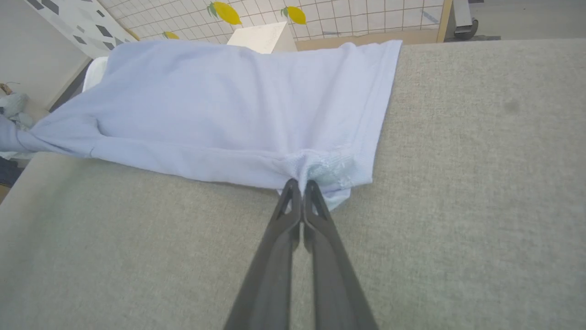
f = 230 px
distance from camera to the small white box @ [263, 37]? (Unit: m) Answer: 0.748
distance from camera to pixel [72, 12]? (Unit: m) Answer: 0.999
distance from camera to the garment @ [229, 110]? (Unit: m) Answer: 0.233
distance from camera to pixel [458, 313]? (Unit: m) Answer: 0.114
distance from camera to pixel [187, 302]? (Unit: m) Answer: 0.165
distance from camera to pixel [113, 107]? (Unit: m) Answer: 0.284
